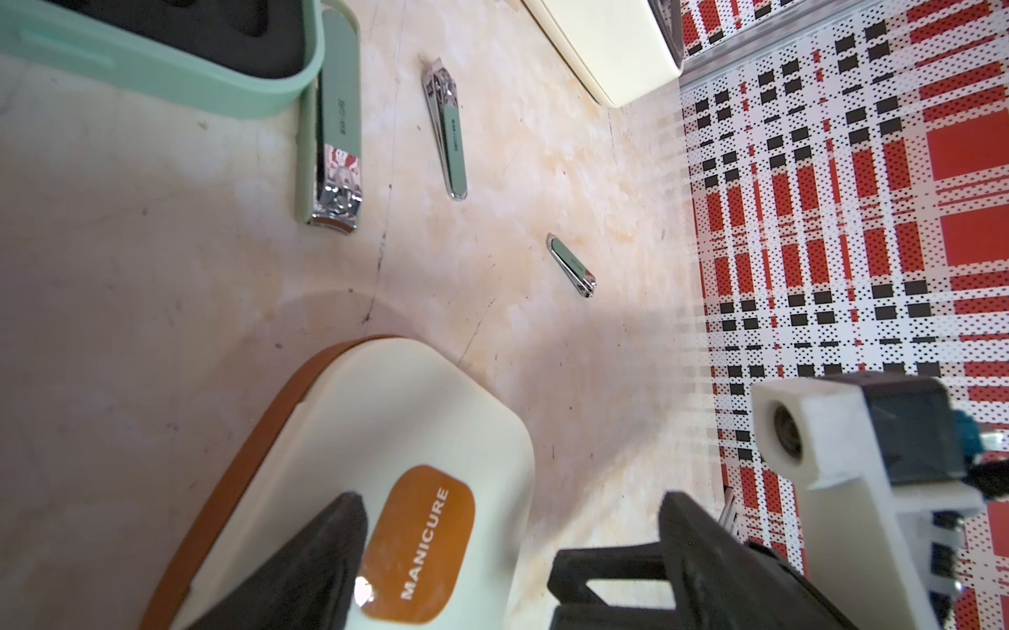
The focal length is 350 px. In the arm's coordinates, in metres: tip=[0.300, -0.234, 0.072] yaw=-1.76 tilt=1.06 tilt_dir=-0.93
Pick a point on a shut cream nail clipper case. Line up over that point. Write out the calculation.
Shut cream nail clipper case: pixel (382, 463)
Spot straight below the gripper: (421, 489)
Offset right in the image ≈ -0.015 m
Offset up in the image ≈ 0.009 m
Image right, in the arm's axes = (cos(yaw), sin(yaw)) = (cos(-1.76), sin(-1.76)) = (-0.188, -0.982)
Image up, in the arm's axes = (-sin(yaw), cos(yaw)) = (0.982, -0.188)
Move = offset right * image right + offset up * image up = -0.015 * (-0.188, -0.982) + 0.009 * (0.982, -0.188) = (0.012, 0.013) m
New position = tip + move = (0.300, -0.234) + (0.012, 0.013) = (0.312, -0.221) m
Distance to move = sqrt(0.012^2 + 0.013^2) = 0.018 m
Lined up before moving (within 0.02 m)? 0.018 < 0.02, so yes
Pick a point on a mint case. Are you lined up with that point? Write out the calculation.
Mint case: pixel (164, 54)
Spot straight below the gripper: (421, 489)
Offset right in the image ≈ -0.080 m
Offset up in the image ≈ 0.100 m
Image right, in the arm's axes = (cos(yaw), sin(yaw)) = (cos(-1.76), sin(-1.76)) = (-0.188, -0.982)
Image up, in the arm's axes = (-sin(yaw), cos(yaw)) = (0.982, -0.188)
Move = offset right * image right + offset up * image up = -0.080 * (-0.188, -0.982) + 0.100 * (0.982, -0.188) = (0.113, 0.060) m
New position = tip + move = (0.300, -0.234) + (0.113, 0.060) = (0.413, -0.174) m
Distance to move = sqrt(0.113^2 + 0.060^2) = 0.128 m
Lined up (within 0.02 m)? 0.128 >= 0.02, so no
